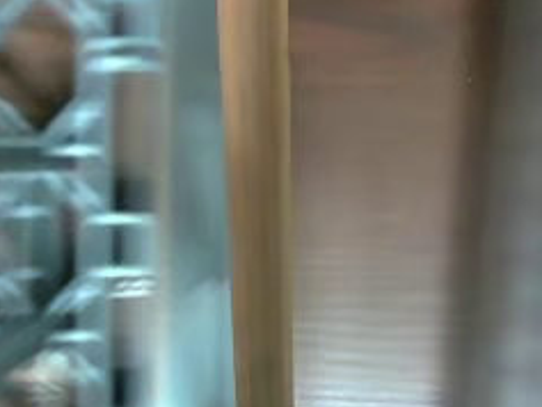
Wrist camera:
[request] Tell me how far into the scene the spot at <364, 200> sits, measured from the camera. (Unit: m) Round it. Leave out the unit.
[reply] 0.23
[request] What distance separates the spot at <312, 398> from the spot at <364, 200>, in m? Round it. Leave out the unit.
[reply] 0.07
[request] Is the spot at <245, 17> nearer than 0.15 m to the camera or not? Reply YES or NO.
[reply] YES
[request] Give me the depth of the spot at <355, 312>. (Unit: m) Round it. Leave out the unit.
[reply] 0.23
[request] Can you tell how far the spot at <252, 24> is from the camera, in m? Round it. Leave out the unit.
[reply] 0.08
